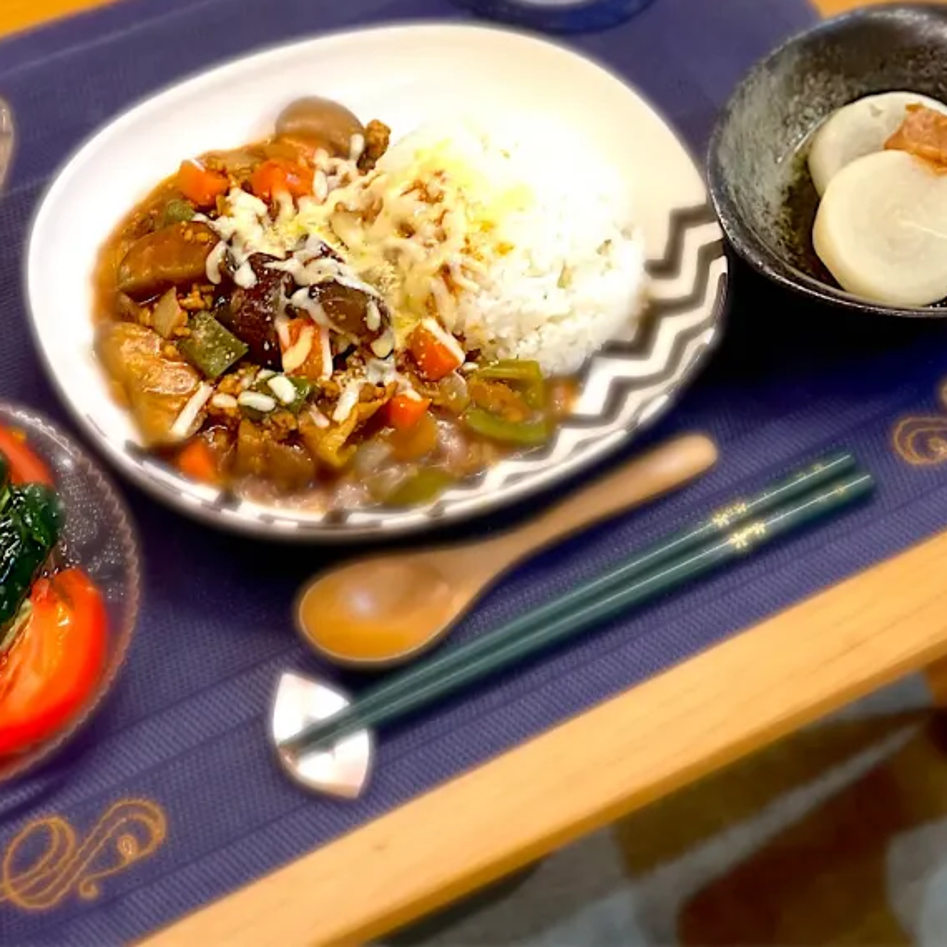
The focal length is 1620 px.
Width of the white oval plate at (401, 103) please. Report lengths in m. Number only. 0.253
Which one is physically bigger: the pair of chopsticks, or the wooden spoon? pair of chopsticks
How wide is the pair of chopsticks where the fingers would close on it? Report lengths in m. Number only. 0.015
Camera-to-tomato slice at (40, 668) range? Report lengths in m. Number only. 0.495
how far is the pair of chopsticks at (605, 597) from the tomato slice at (40, 668) in real life
Report lengths in m. Number only. 0.183
When you look at this picture and think about how far things are from the camera, which would you say is nearer, the wooden spoon or the white oval plate at (401, 103)? wooden spoon
